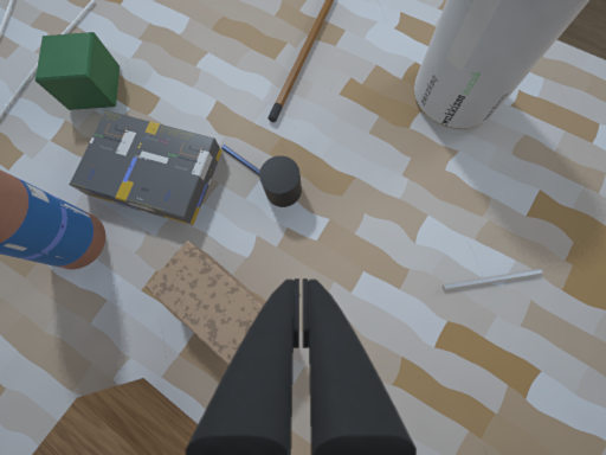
Which of the pencil at pixel (300, 62) and the point at (360, 318) is the camera farther from?
=> pencil at pixel (300, 62)
What's the spatial distance between the pencil at pixel (300, 62) and the can at pixel (485, 55)? (in millimetres) Number only.
=> 141
Given the bottle at pixel (46, 226) and the point at (376, 109), return the one farther from the camera.
=> point at (376, 109)
The can at pixel (485, 55) is it farther from camera than the box at pixel (148, 167)?
=> No.
